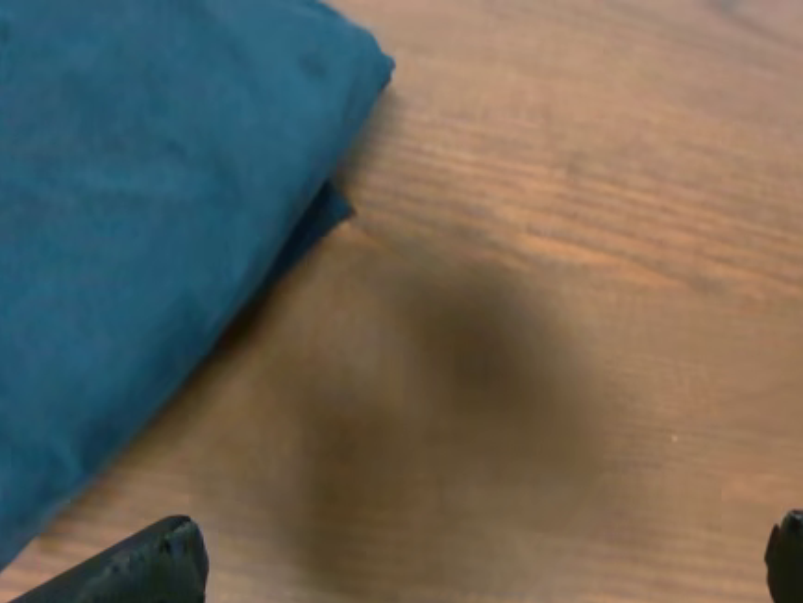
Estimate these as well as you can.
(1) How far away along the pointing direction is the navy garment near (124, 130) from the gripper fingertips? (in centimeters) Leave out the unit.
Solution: 16.0
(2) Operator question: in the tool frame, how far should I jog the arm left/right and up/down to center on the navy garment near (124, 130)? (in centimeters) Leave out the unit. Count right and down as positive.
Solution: (-13.4, -4.3)
